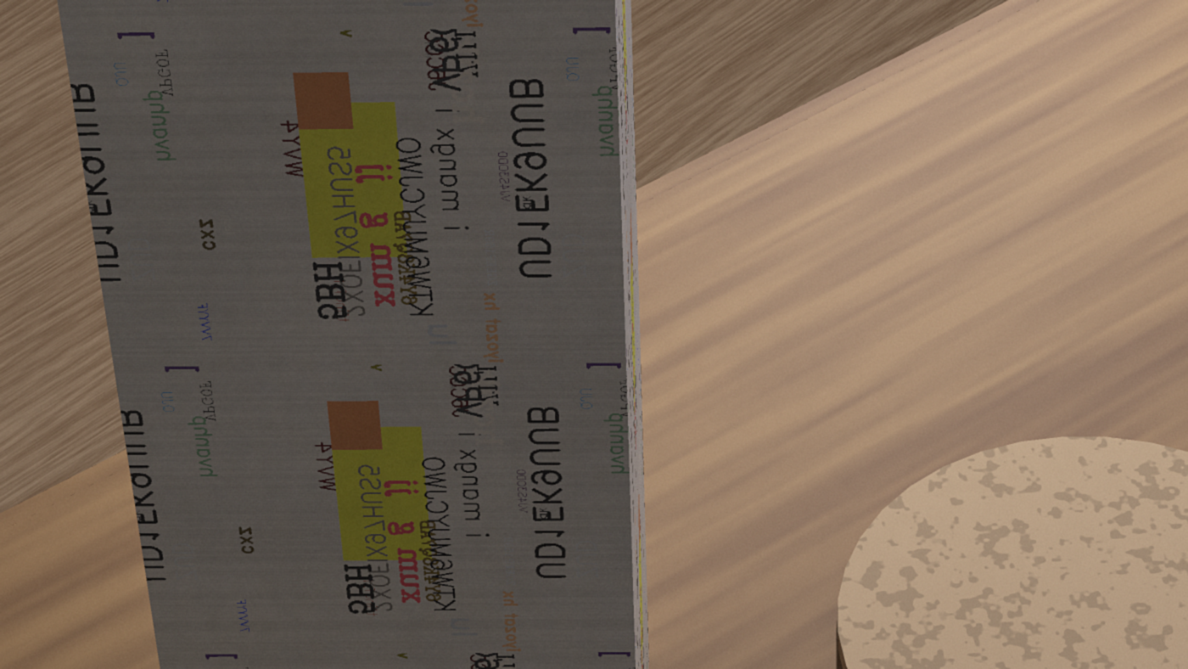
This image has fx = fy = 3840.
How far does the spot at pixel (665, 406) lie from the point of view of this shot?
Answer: 70.5 cm
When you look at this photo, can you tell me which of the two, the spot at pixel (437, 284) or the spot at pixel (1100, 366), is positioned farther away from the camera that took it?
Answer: the spot at pixel (1100, 366)
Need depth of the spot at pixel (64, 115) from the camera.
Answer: 273.1 cm
